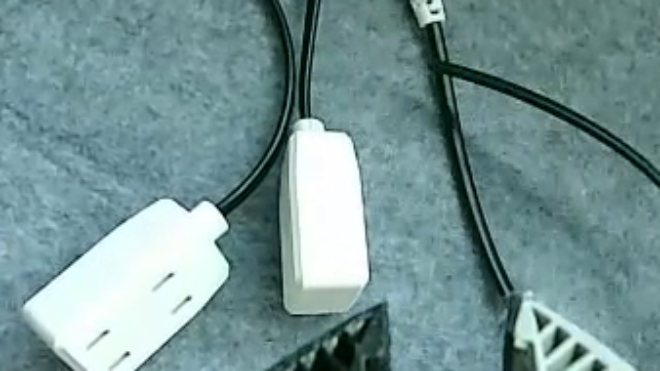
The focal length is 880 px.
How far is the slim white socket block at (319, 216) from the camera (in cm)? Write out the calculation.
True size ≈ 2.4 cm
Edges: (279, 218), (363, 214)
Apparent size = √((363 - 279)² + (218 - 214)²) = 84 px
Depth = focal length · true size / apparent size = 880 · 2.4 / 84 = 25.1 cm
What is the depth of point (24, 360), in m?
0.248
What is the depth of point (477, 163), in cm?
29.5
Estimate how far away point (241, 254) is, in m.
0.269
